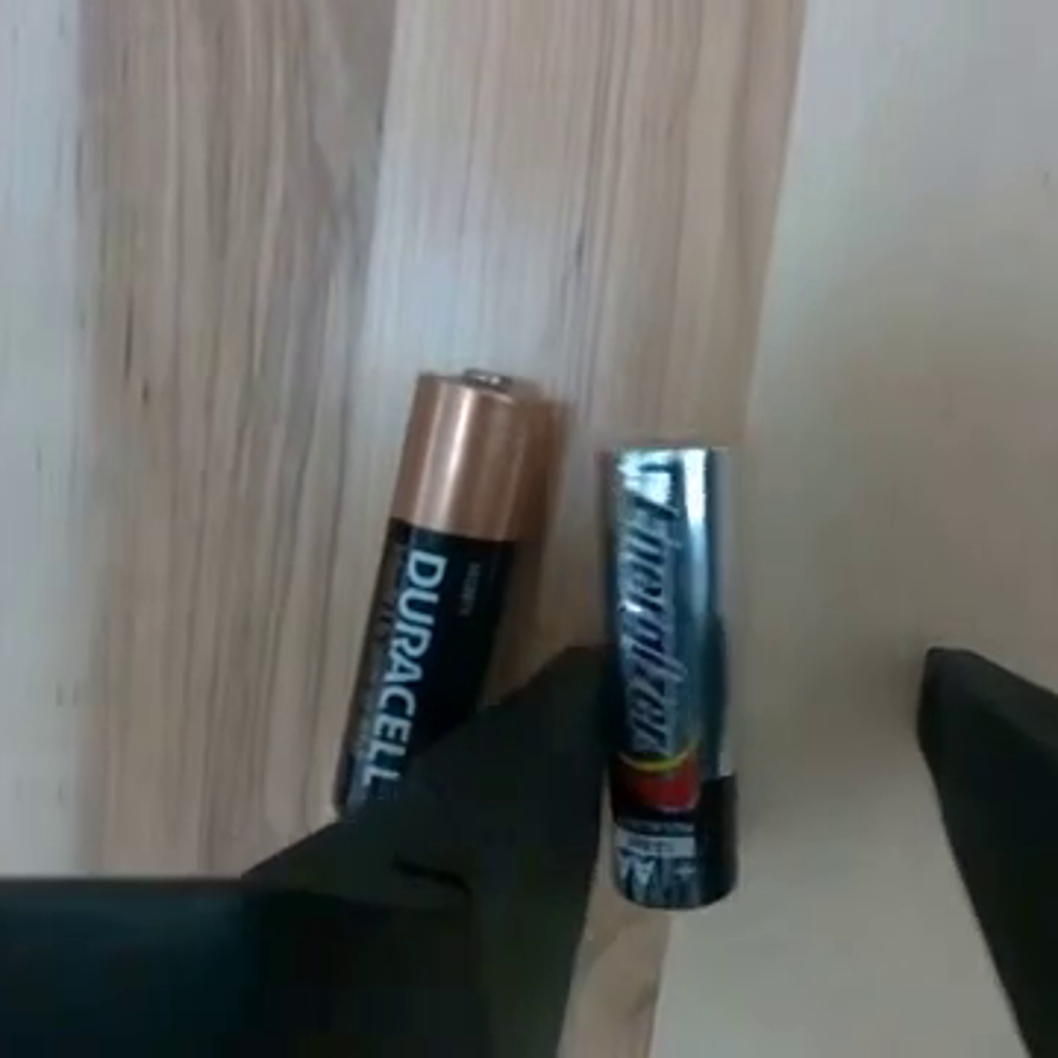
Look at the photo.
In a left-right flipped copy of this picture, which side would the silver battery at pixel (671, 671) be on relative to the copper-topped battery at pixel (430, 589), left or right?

left

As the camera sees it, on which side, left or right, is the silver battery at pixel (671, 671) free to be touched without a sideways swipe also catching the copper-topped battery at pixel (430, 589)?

right

